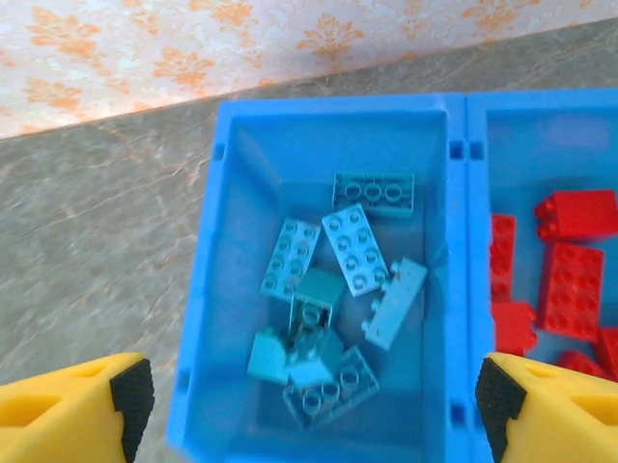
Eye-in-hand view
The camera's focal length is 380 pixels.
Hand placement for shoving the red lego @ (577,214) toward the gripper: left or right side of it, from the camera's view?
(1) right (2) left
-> 1
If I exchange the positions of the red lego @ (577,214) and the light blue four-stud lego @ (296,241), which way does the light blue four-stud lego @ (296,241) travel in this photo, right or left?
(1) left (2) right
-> 2
